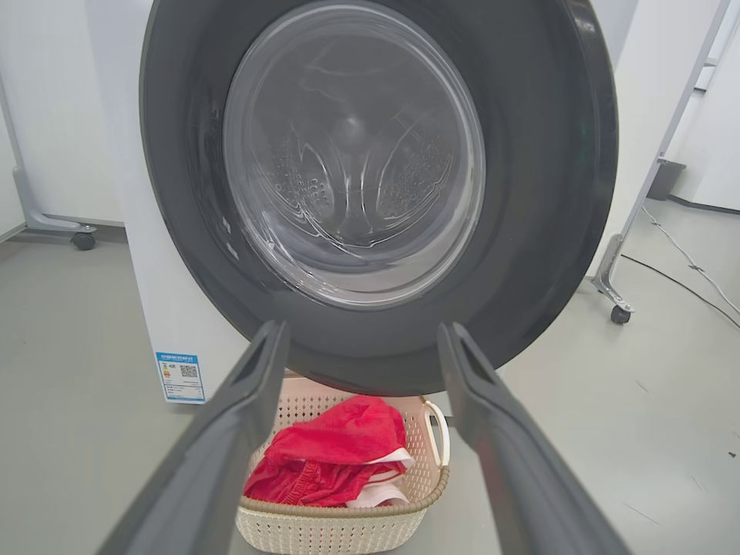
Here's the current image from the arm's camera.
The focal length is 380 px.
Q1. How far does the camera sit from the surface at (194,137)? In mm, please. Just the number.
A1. 450

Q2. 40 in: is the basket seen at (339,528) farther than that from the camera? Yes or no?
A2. No

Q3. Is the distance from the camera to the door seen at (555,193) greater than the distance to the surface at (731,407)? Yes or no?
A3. No

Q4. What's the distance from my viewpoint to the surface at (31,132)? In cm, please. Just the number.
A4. 101.0

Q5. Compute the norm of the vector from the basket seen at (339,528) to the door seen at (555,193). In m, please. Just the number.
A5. 0.434

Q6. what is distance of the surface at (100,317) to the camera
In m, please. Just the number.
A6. 0.806

